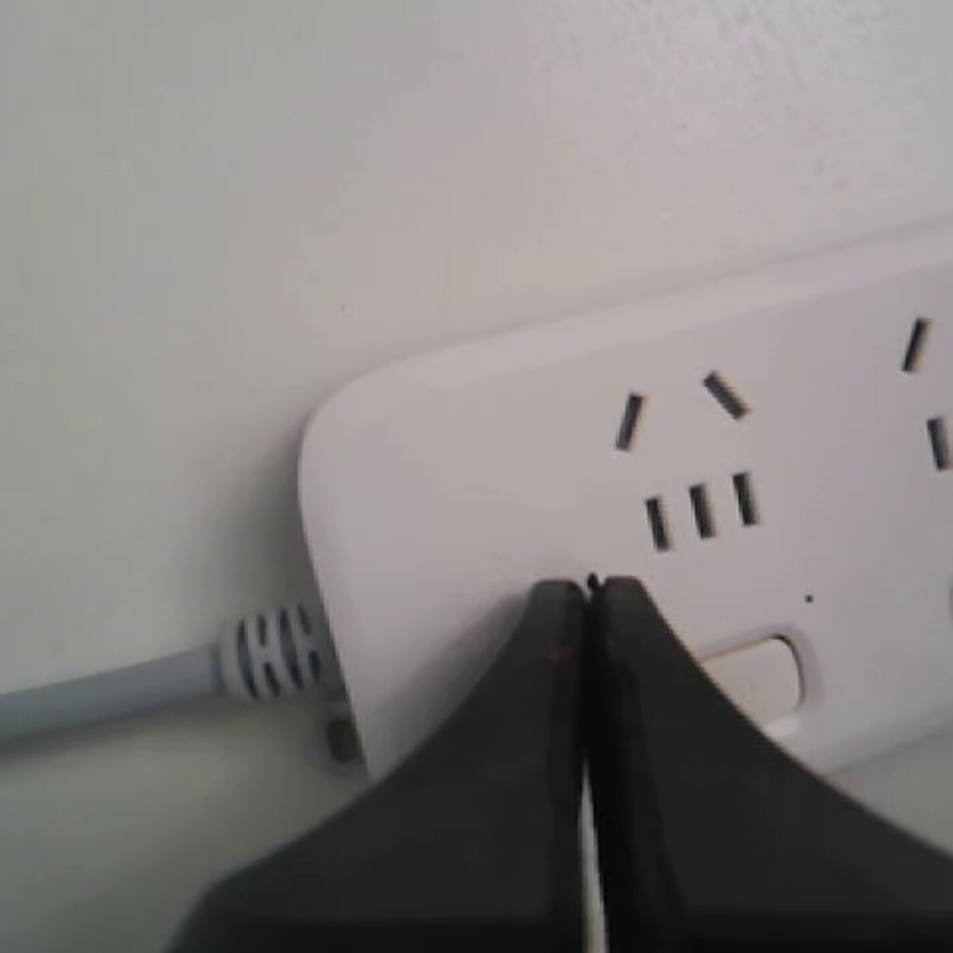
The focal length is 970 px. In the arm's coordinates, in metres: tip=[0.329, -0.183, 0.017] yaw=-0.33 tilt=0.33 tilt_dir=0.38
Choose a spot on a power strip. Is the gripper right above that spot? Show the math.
Power strip: pixel (910, 457)
Where the gripper would land: (532, 607)
Error right in the picture ≈ 0.049 m
Error up in the picture ≈ 0.025 m
Picture right, in the arm's axes = (cos(yaw), sin(yaw)) = (cos(-0.33), sin(-0.33)) = (0.946, -0.324)
Picture up, in the arm's axes = (-sin(yaw), cos(yaw)) = (0.324, 0.946)
Move = error right × picture right + error up × picture up = 0.049 × (0.946, -0.324) + 0.025 × (0.324, 0.946) = (0.054, 0.008) m
Target = tip + move = (0.329, -0.183) + (0.054, 0.008) = (0.383, -0.175) m
Length of the move = √(0.054² + 0.008²) = 0.055 m
Lined up (within 0.02 m)? 0.055 ≥ 0.02, so no
